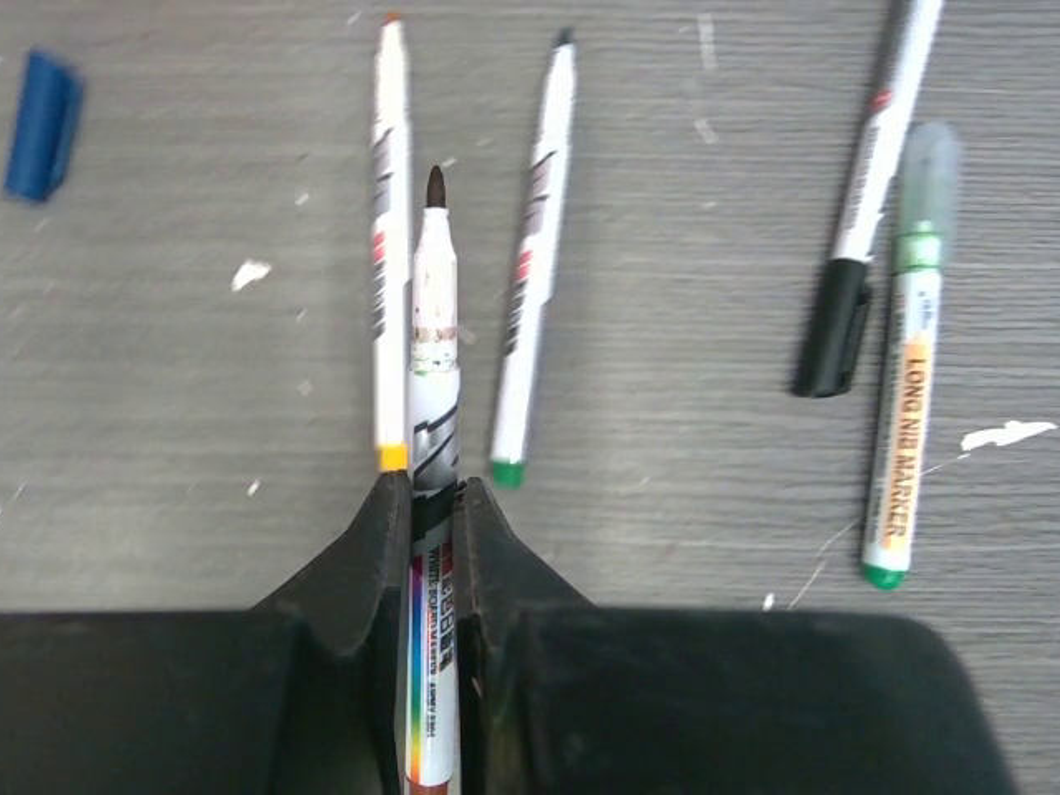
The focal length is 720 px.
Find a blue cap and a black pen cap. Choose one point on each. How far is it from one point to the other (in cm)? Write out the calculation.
Blue cap: pixel (52, 91), depth: about 20.0 cm
Black pen cap: pixel (842, 302), depth: about 20.4 cm
Difference in the image plane: about 23.2 cm
Depth difference = 20.4 - 20.0 = 0.4 cm
Straight-line distance = sqrt(difference in the image plane^2 + depth difference^2) = sqrt(23.2^2 + 0.4^2) = 23.2 cm
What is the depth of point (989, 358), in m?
0.214
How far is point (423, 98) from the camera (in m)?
0.211
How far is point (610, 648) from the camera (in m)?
0.033
